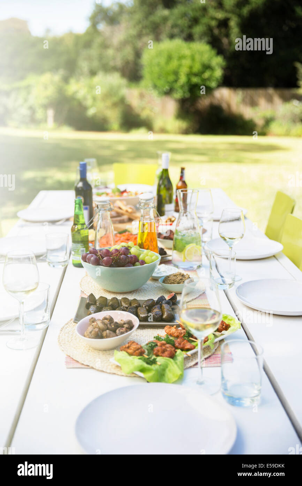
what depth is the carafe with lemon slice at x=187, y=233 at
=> around 2.16 meters
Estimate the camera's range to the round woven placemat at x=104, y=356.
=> around 1.53 meters
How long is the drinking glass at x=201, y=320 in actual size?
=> around 0.22 meters
